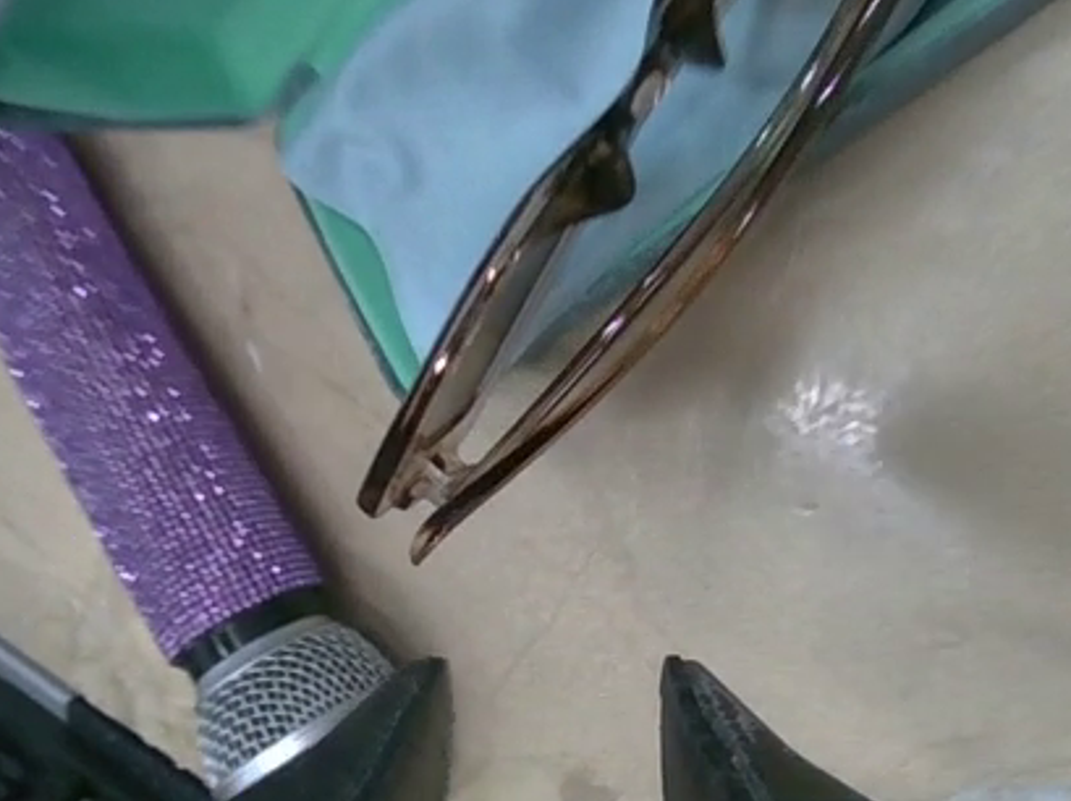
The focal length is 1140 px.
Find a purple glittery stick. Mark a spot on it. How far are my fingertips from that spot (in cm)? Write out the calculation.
Where the fingertips would meet: at (543, 751), depth ≈ 14.8 cm
Purple glittery stick: at (208, 553), depth ≈ 25.3 cm
Forward = object depth - fingertip depth = 25.3 - 14.8 = 10.5 cm
Right of the fingertips ≈ -7.6 cm
Down from the fingertips ≈ -2.5 cm
Total distance = √(forward² + right² + down²) = √(10.5² + (-7.6)² + (-2.5)²) = 13.2 cm
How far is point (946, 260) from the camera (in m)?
0.17
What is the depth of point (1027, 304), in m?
0.17
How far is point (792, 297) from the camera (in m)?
0.19
